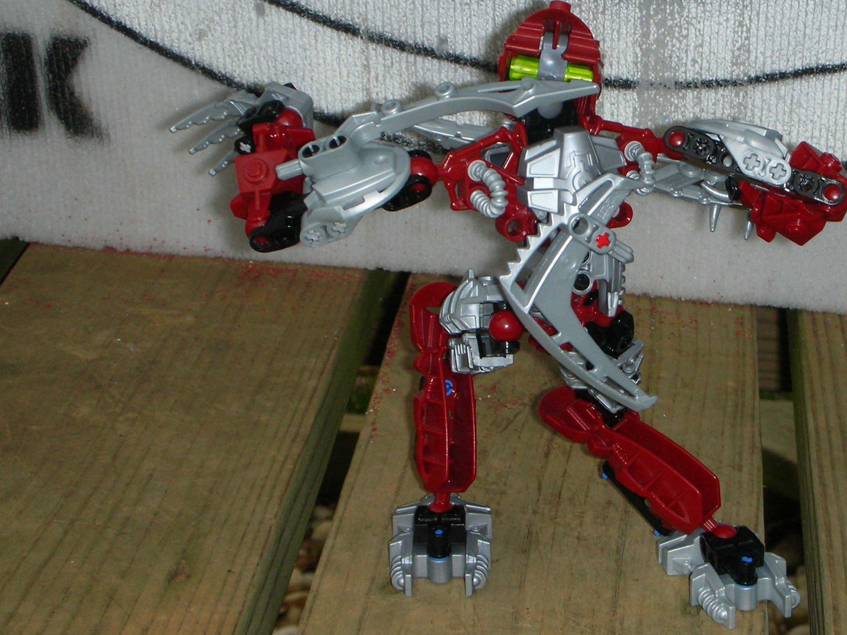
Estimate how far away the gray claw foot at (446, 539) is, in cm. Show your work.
Opposite edges: (389, 545), (489, 545)
Real size ≈ 3.2 cm
Size in pixels = 489 - 389 = 100 px
Focal length ≈ 2420 px
Distance from the camera = focal length × real size / size in pixels = 2420 × 3.2 / 100 = 77.4 cm
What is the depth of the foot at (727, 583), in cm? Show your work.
Opposite edges: (659, 562), (785, 562)
Real size ≈ 4.0 cm
Size in pixels = 785 - 659 = 126 px
Distance from the camera = focal length × real size / size in pixels = 2420 × 4.0 / 126 = 76.8 cm
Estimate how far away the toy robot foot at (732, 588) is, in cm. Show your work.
Opposite edges: (660, 562), (785, 562)
Real size ≈ 4.0 cm
Size in pixels = 785 - 660 = 125 px
Distance from the camera = focal length × real size / size in pixels = 2420 × 4.0 / 125 = 77.4 cm
